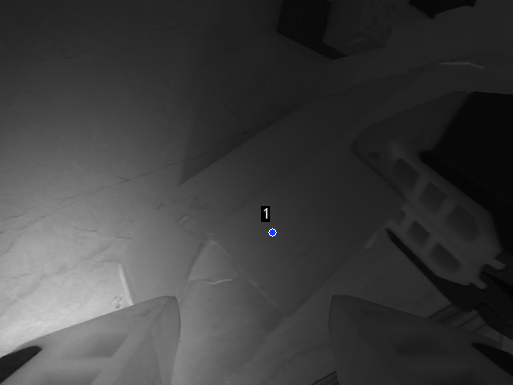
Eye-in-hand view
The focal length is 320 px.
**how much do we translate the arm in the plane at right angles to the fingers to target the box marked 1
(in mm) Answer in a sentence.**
Move the gripper 6 mm to the right and 13 mm up.

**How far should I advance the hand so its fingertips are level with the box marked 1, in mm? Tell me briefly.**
24 mm.

